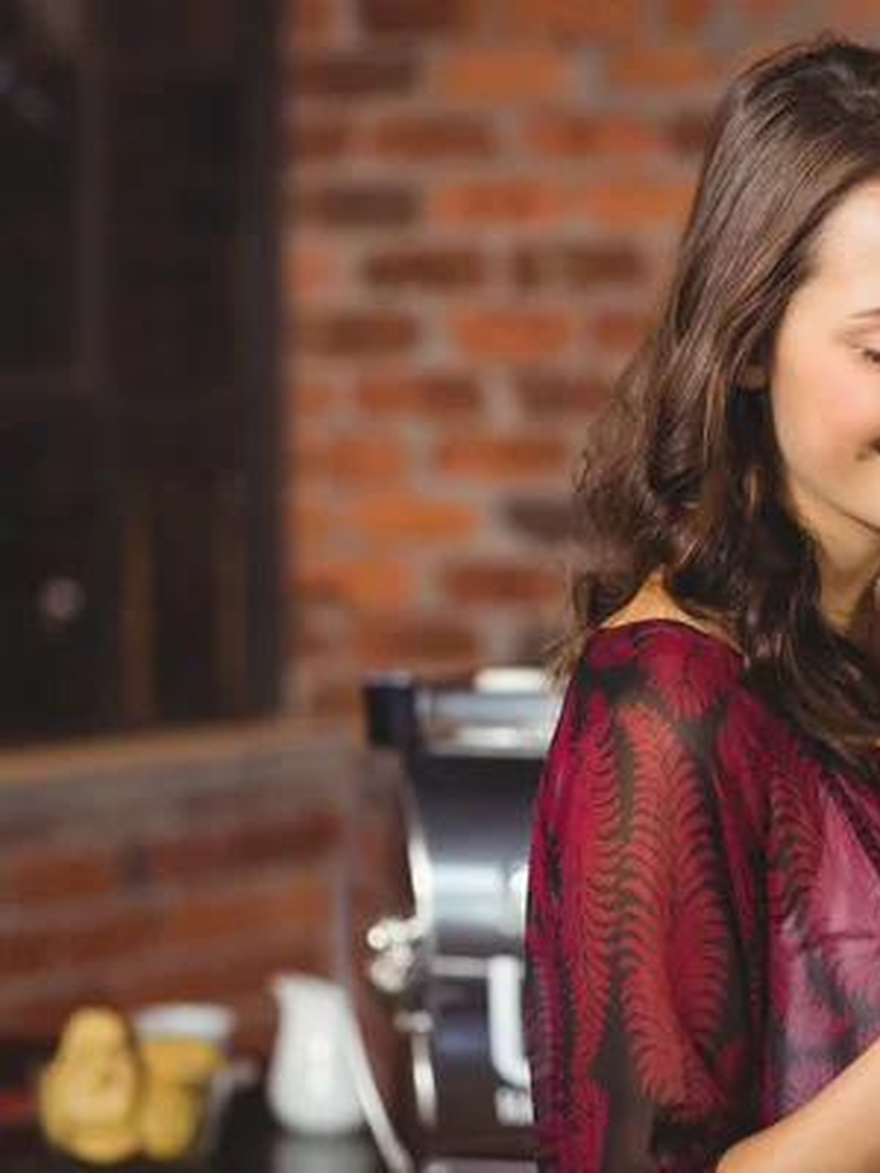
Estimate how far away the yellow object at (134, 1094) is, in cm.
470.8
